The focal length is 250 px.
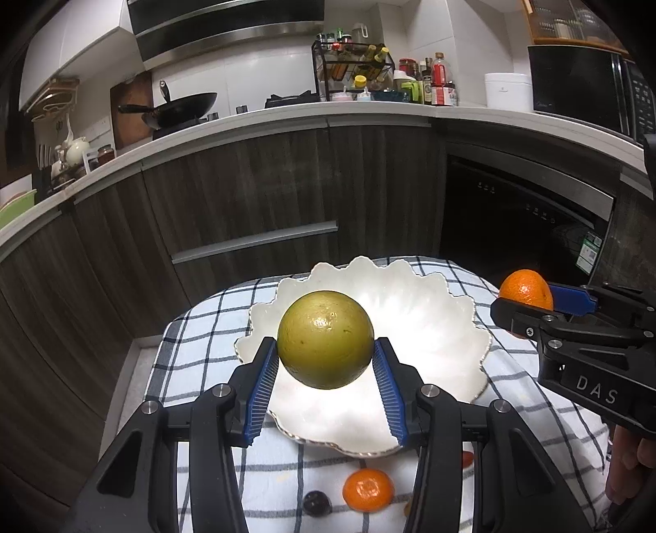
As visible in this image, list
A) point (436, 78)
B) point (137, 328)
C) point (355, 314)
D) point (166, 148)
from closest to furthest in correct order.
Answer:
1. point (355, 314)
2. point (166, 148)
3. point (436, 78)
4. point (137, 328)

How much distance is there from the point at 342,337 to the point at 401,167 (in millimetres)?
800

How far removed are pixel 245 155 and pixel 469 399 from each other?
0.746m

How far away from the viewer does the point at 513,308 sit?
114 millimetres

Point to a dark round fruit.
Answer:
(316,504)

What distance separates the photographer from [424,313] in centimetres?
32.8

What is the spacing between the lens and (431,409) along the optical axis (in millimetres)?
67

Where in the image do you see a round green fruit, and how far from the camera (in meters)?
(326,339), 0.101 meters

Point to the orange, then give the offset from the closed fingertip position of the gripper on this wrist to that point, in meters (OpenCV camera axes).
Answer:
[526,289], offset (0.121, -0.029, -0.014)

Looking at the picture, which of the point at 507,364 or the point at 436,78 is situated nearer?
the point at 507,364

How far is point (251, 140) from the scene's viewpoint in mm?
619

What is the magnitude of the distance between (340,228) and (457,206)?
41.4cm

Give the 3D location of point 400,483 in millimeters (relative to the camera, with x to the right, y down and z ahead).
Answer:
(72, 193, 173)

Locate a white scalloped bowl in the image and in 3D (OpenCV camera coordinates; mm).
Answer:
(443, 324), at (154, 59, 302)

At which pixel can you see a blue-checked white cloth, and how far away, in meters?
(205, 327), 0.374 meters

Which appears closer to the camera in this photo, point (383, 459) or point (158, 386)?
point (383, 459)

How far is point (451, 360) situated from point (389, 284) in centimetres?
14.6

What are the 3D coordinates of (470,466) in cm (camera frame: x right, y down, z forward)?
(14.5, 18.8, 16.8)

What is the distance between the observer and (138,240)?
2.241 feet

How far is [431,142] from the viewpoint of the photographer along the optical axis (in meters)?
0.715

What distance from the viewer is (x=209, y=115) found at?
2.046 ft

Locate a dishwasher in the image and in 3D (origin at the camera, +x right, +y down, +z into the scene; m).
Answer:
(512, 222), at (0.493, -0.151, 0.517)

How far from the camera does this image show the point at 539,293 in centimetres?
11.1
